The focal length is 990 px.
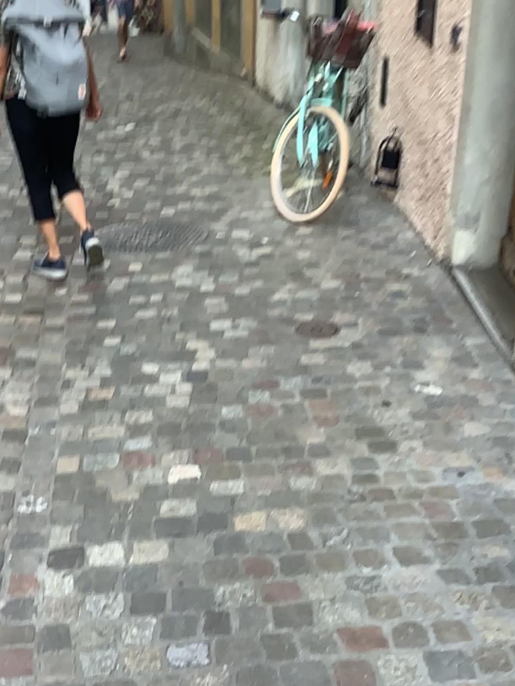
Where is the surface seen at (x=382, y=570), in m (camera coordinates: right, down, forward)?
(0.33, 0.60, 2.60)

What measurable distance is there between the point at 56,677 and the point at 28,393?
67.1 inches

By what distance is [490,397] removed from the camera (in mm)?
3627

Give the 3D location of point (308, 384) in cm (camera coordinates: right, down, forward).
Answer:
(19, 16, 382)

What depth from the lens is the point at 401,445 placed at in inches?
130

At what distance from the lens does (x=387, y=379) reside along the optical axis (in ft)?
12.5

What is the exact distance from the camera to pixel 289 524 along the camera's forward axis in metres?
2.85

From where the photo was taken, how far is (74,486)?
309 cm

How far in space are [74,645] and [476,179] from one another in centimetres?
271

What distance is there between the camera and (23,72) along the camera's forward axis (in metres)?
4.44

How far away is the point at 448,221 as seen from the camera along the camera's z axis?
4409 mm

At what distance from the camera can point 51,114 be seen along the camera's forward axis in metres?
4.60

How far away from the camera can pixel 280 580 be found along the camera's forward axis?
8.45 feet

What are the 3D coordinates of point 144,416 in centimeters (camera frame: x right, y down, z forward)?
(-41, 27, 358)
